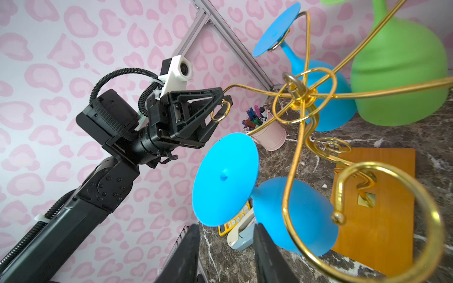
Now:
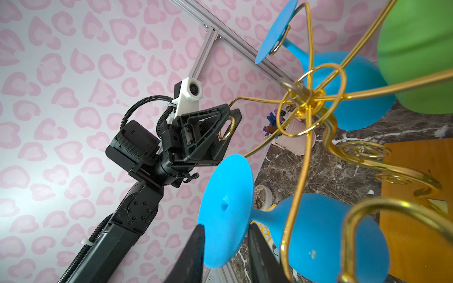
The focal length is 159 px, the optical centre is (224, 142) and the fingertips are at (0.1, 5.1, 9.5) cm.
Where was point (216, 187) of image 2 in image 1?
[216, 160]
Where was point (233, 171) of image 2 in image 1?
[236, 146]
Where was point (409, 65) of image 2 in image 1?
[373, 84]
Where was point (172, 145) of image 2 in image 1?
[160, 120]
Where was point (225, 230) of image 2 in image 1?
[223, 199]
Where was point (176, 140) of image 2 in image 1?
[164, 116]
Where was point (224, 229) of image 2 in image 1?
[222, 198]
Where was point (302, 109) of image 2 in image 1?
[296, 102]
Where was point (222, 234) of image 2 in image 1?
[220, 202]
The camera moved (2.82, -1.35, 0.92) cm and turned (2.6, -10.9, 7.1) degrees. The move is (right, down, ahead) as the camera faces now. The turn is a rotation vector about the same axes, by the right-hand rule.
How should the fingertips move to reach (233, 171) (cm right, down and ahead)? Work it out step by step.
In image 1: (236, 146)
Lens distortion: small
Corrected for the turn = (236, 146) rotated by (-2.6, 10.9, -7.1) degrees = (268, 150)
Shift in x = 268 - 233 = 35 px
Pixels from centre = 268 - 224 = 44 px
Depth = (focal length · move right - pixels from centre · move ahead) / shift = (159 · 2.82 - 44 · 0.92) / 35 = (448.38 - 40.48) / 35 = 407.9 / 35 = 11.7 cm
Right of the camera = (x - centre x) · depth / focal length = (233 - 224) · 11.7 / 159 = 0.7 cm
Down from the camera = (y - centre y) · depth / focal length = (171 - 142) · 11.7 / 159 = 2.1 cm
From the fingertips = (right, down, depth) - fingertips = (0.7, 2.1, 11.7) - (0.1, 5.1, 9.5) = (0.6, -3.0, 2.2) cm
Would the fingertips close on that exact spot? no
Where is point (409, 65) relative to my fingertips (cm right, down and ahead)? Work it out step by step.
In image 1: (373, 84)
Lens distortion: small
Corrected for the turn = (373, 84) rotated by (-2.6, 10.9, -7.1) degrees = (428, 56)
Shift in x = 428 - 409 = 19 px
Pixels from centre = 428 - 224 = 204 px
Depth = (focal length · move right - pixels from centre · move ahead) / shift = (159 · 2.82 - 204 · 0.92) / 19 = (448.38 - 187.68) / 19 = 260.7 / 19 = 13.7 cm
Right of the camera ≈ 16.0 cm
Down from the camera ≈ -6.2 cm
From the fingertips = (right, down, depth) - fingertips = (16.0, -6.2, 13.7) - (0.1, 5.1, 9.5) = (15.9, -11.3, 4.2) cm
Would the fingertips close on that exact spot? no
